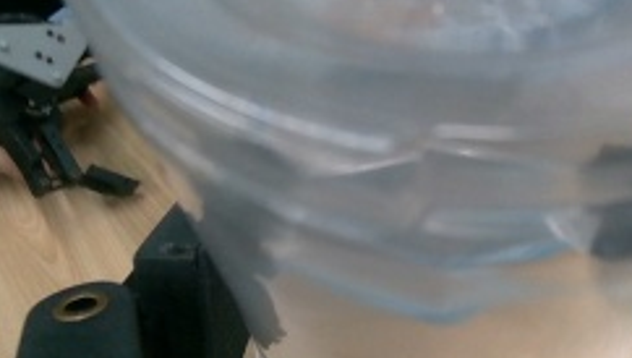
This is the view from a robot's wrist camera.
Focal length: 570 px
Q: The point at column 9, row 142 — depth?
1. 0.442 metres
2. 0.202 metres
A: 1
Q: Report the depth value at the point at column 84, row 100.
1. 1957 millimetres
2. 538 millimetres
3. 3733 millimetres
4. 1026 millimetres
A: 2
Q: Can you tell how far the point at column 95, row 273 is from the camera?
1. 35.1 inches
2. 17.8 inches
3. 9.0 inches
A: 2
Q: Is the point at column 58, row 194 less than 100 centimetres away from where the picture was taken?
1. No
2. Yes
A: 2
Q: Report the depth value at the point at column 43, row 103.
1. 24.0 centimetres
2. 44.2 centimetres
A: 2
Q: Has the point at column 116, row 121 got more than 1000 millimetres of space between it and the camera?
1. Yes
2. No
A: 2
